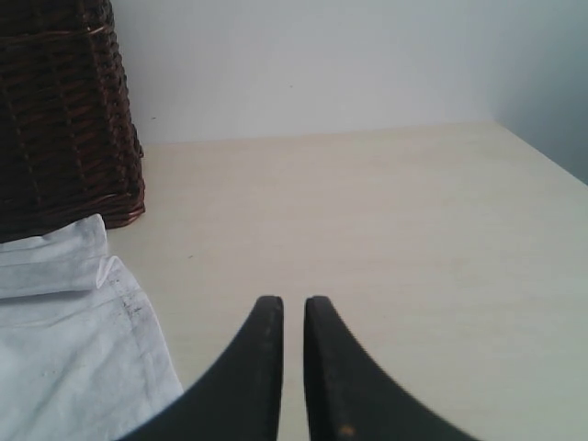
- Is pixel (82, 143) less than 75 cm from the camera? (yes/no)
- yes
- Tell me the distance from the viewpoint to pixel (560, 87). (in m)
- Its depth is about 0.731 m.
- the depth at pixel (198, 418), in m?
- The camera is 0.065 m from pixel (198, 418).
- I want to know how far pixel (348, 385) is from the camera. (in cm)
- Estimated at 7.6 cm.
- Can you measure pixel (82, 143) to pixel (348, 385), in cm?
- I get 45.5 cm.
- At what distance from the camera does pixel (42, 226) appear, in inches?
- The camera is 19.3 in from pixel (42, 226).
